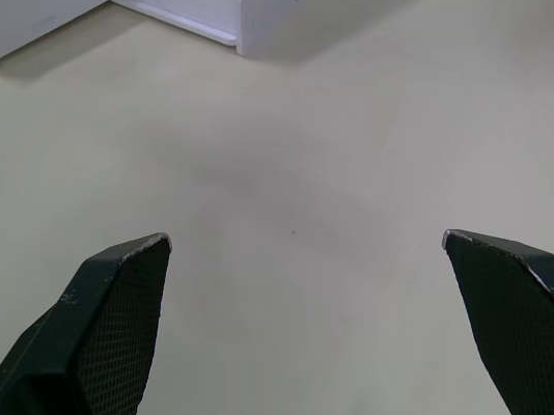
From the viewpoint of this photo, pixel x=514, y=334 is 0.075 m away.
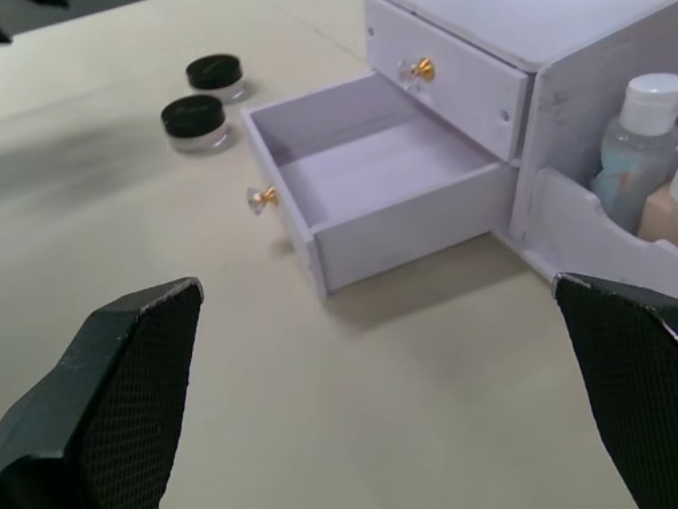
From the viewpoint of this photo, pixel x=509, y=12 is 0.287 m away.
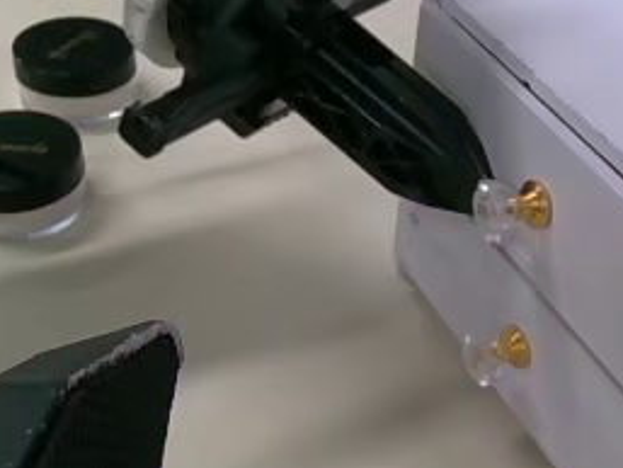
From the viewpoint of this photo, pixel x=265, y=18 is 0.274 m away.
